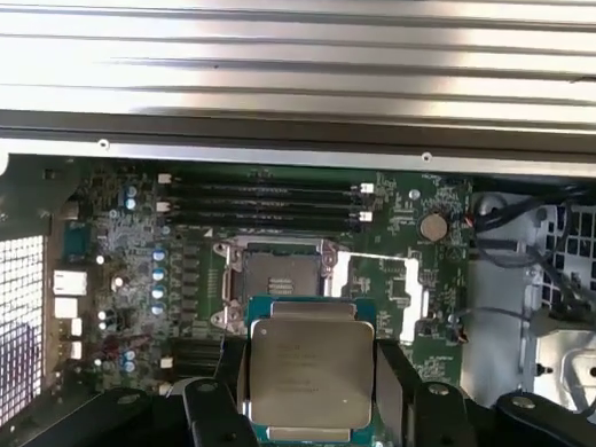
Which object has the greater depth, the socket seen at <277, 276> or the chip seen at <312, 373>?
the socket
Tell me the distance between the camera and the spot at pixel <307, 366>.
159 millimeters
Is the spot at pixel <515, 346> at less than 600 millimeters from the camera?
yes
